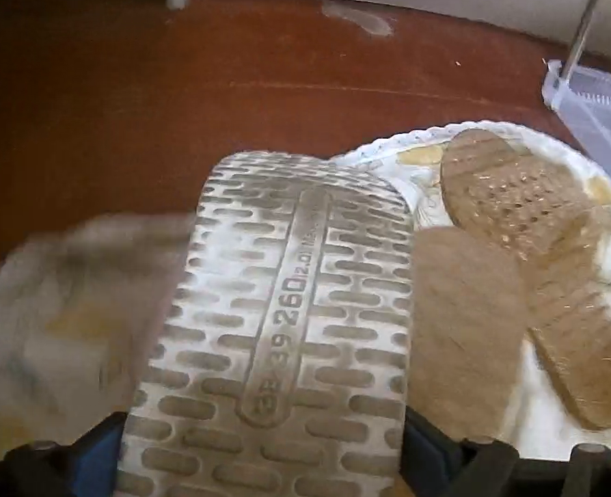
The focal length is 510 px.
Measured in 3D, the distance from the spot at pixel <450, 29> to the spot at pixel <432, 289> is 372 millimetres.
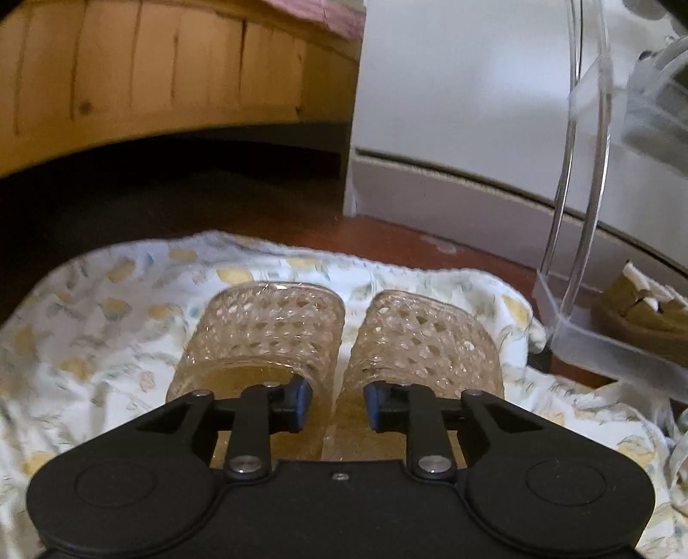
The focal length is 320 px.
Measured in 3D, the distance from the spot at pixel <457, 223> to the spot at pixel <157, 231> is 505 millimetres.
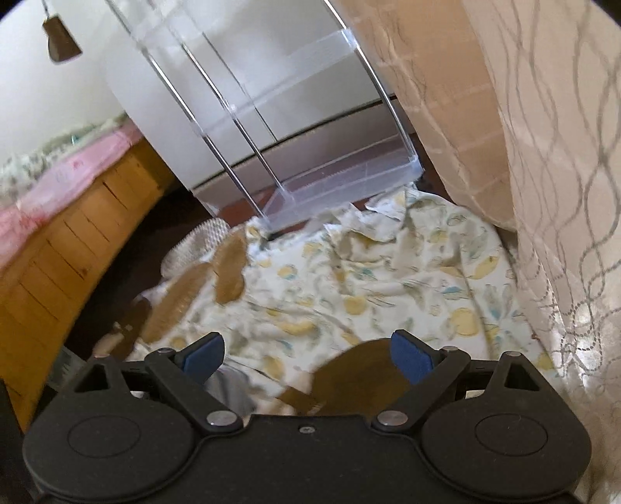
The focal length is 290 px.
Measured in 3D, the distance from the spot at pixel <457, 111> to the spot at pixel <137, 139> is 973 millimetres.
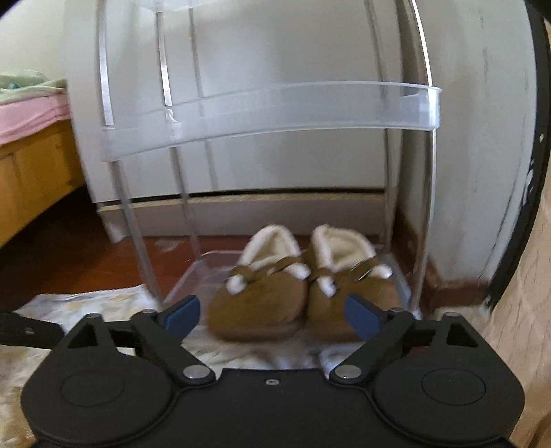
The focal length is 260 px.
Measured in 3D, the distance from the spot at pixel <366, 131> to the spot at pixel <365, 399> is 430 millimetres.
